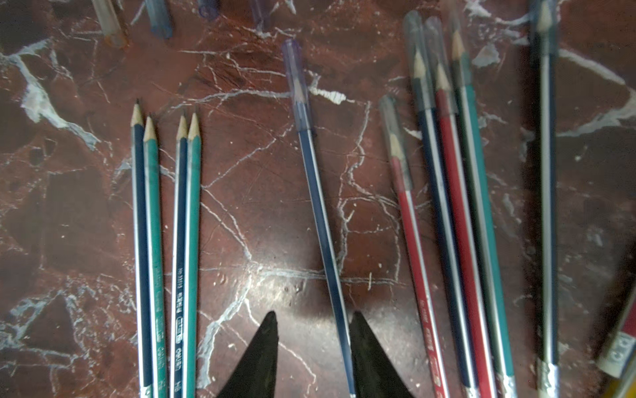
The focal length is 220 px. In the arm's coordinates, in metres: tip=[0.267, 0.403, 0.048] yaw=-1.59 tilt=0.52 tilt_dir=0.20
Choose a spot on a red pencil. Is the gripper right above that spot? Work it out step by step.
Red pencil: pixel (402, 184)
Going straight down, the gripper lands at: (321, 293)
Gap right in the image: about 0.043 m
Gap up in the image: about 0.058 m
Image right, in the arm's axes = (cos(yaw), sin(yaw)) = (cos(-1.59), sin(-1.59)) = (-0.019, -1.000)
Image up, in the arm's axes = (-sin(yaw), cos(yaw)) = (1.000, -0.019)
Move = gap right * image right + gap up * image up = 0.043 * (-0.019, -1.000) + 0.058 * (1.000, -0.019) = (0.057, -0.044) m
New position = tip + move = (0.267, 0.403) + (0.057, -0.044) = (0.324, 0.359) m
Distance to move = sqrt(0.057^2 + (-0.044)^2) = 0.072 m
Lined up (within 0.02 m)? 0.072 >= 0.02, so no
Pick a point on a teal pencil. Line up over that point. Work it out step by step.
Teal pencil: pixel (151, 150)
Going straight down, the gripper lands at: (321, 293)
Gap right in the image: about -0.103 m
Gap up in the image: about 0.077 m
Image right, in the arm's axes = (cos(yaw), sin(yaw)) = (cos(-1.59), sin(-1.59)) = (-0.019, -1.000)
Image up, in the arm's axes = (-sin(yaw), cos(yaw)) = (1.000, -0.019)
Move = gap right * image right + gap up * image up = -0.103 * (-0.019, -1.000) + 0.077 * (1.000, -0.019) = (0.079, 0.102) m
New position = tip + move = (0.267, 0.403) + (0.079, 0.102) = (0.346, 0.505) m
Distance to move = sqrt(0.079^2 + 0.102^2) = 0.129 m
Lined up to begin with (within 0.02 m)? 0.129 >= 0.02, so no
